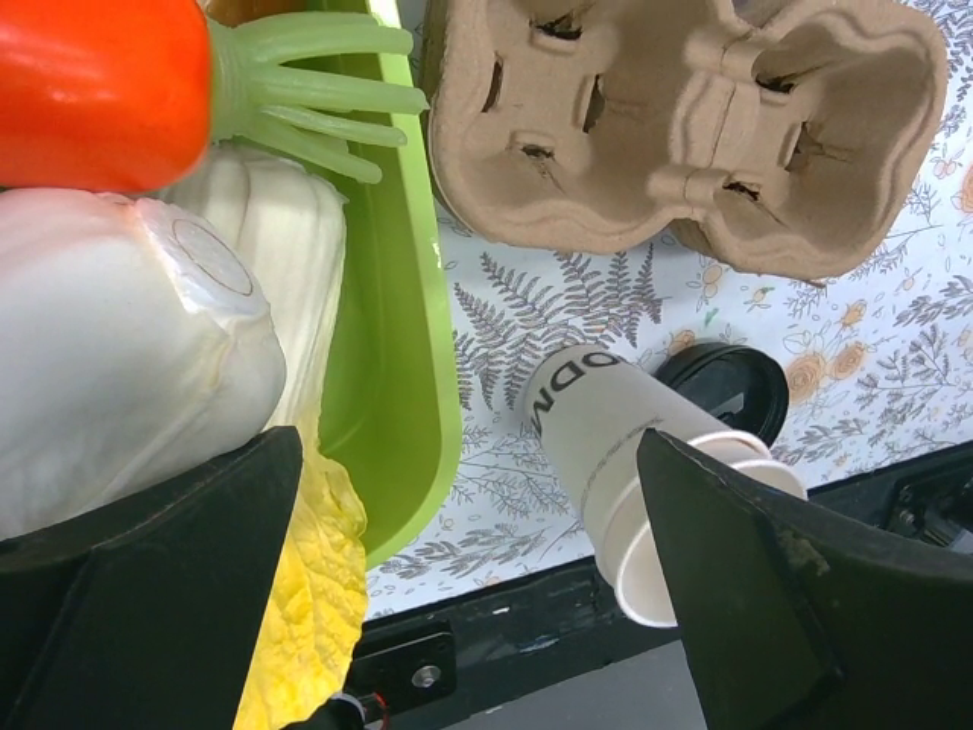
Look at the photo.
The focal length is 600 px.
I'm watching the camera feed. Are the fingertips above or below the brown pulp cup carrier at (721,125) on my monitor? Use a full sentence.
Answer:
In the photo, the fingertips are below the brown pulp cup carrier at (721,125).
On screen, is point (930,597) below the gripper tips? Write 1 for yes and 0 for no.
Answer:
1.
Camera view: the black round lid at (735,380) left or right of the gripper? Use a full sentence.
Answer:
Measured against the claw, the black round lid at (735,380) lies right.
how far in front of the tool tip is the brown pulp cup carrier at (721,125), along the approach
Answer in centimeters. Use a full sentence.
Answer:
Along where the gripper points, the separation between its tips and the brown pulp cup carrier at (721,125) is 12.8 centimeters.
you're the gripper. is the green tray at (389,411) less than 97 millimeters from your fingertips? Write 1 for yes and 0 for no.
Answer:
0
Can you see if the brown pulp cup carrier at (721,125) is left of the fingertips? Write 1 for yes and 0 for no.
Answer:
0
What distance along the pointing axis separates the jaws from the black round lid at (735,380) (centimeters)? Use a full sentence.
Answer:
The approach depth from the fingertips to the black round lid at (735,380) is about 14.6 centimeters.
